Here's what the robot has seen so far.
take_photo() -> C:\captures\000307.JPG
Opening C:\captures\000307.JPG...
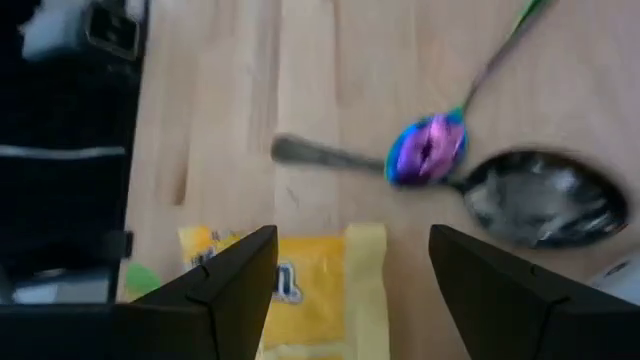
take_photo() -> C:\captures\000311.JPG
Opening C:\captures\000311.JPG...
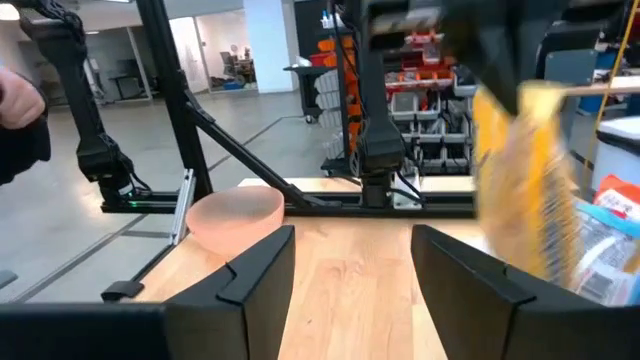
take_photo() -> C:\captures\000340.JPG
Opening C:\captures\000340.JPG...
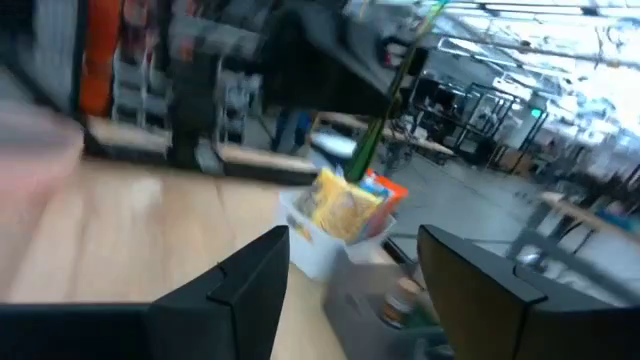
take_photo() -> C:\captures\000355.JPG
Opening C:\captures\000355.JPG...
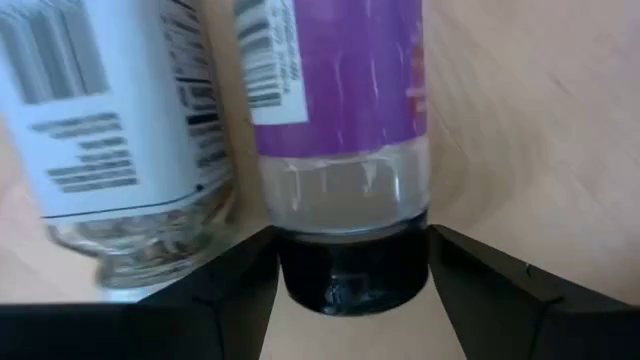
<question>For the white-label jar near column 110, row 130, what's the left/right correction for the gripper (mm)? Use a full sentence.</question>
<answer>To line the gripper up with the white-label jar near column 110, row 130, it needs to move 58 mm left.</answer>
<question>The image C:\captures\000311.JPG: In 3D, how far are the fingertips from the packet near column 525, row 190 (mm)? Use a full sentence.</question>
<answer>The packet near column 525, row 190 lies roughly 142 mm from the fingertips.</answer>
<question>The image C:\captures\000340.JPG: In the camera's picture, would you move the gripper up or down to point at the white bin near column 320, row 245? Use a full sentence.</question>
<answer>In the wrist camera image, pointing straight at the white bin near column 320, row 245 requires the gripper to move down.</answer>
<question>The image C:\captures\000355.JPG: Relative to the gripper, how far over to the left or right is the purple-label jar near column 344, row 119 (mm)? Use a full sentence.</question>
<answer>The left/right gap between the gripper fingers and the purple-label jar near column 344, row 119 measures 6 mm left.</answer>
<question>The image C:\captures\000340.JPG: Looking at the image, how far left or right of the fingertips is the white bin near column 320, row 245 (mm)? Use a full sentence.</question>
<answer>Laterally, the white bin near column 320, row 245 lies away from the gripper tips by 14 mm left.</answer>
